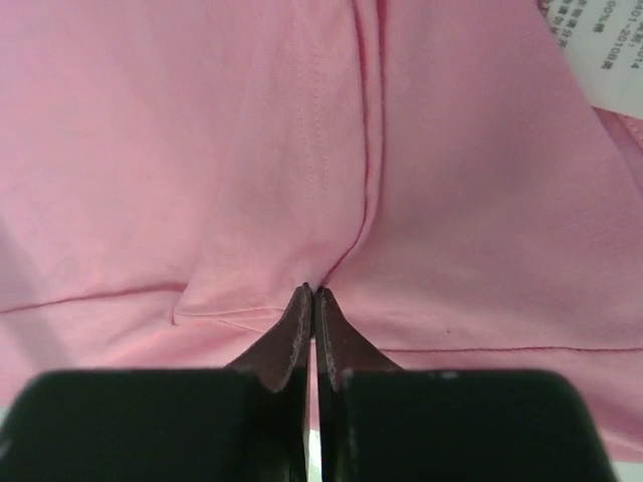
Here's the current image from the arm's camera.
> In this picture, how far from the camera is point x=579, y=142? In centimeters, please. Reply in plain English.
That's 10.6 cm.
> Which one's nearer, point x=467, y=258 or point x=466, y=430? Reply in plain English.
That would be point x=466, y=430.
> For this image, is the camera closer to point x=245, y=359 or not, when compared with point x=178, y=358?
Yes.
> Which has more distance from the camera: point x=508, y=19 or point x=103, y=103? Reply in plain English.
I think point x=103, y=103.
